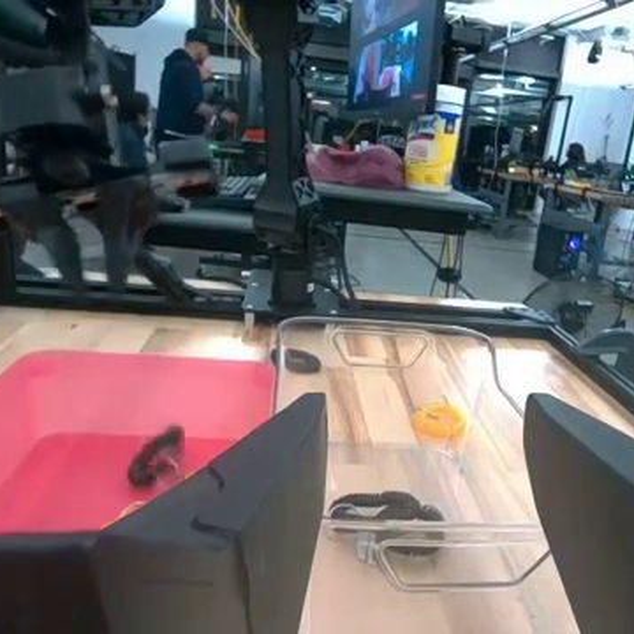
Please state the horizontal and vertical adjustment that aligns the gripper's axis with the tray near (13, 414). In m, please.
It's 0.265 m to the left and 0.144 m down.
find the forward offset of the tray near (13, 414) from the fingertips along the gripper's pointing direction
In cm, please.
Roughly 24.9 cm.
